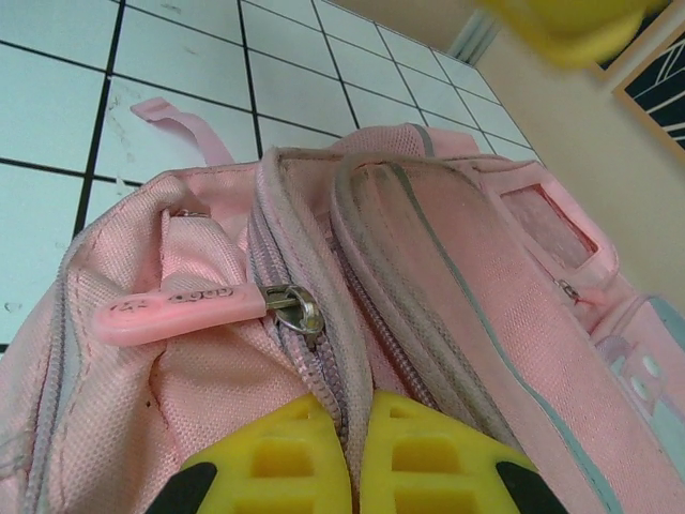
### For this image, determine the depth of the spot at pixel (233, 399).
Somewhere near 9.4 cm.

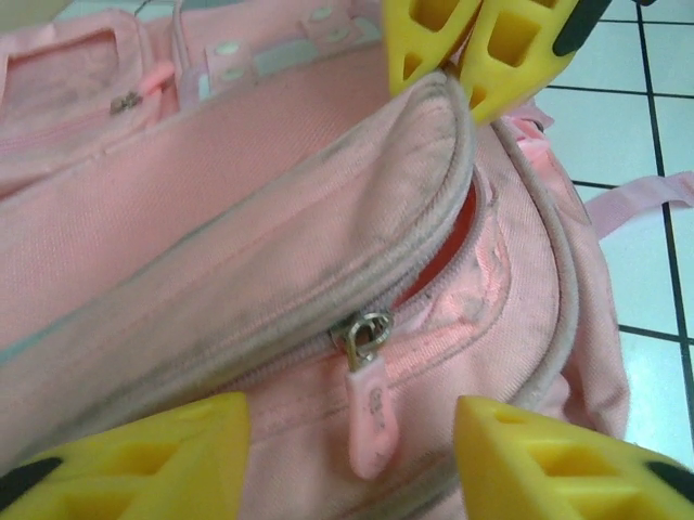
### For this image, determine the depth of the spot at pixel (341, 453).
Somewhere near 10.3 cm.

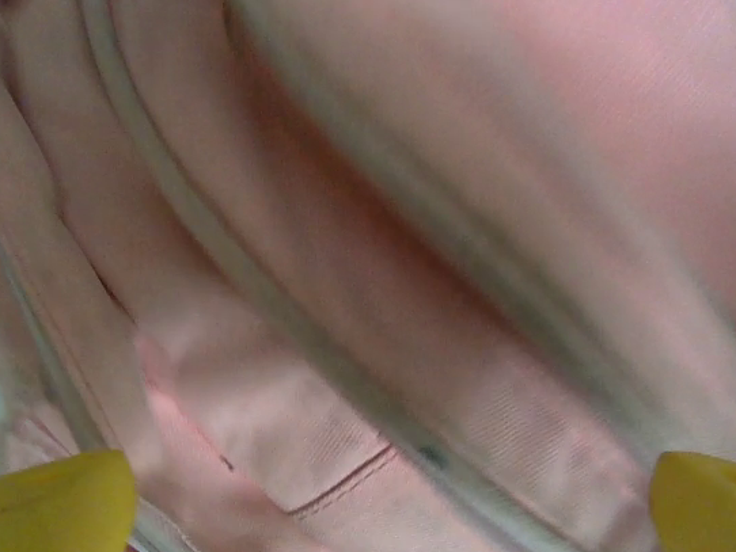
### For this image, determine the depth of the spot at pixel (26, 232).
Somewhere near 12.7 cm.

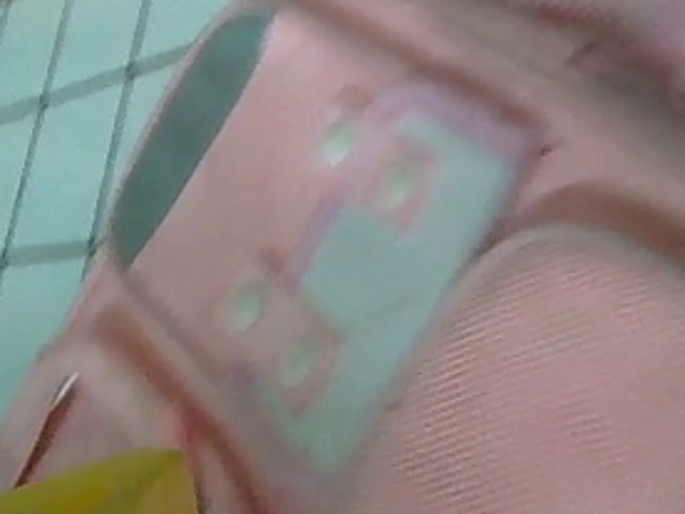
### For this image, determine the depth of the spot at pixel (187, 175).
Somewhere near 35.6 cm.

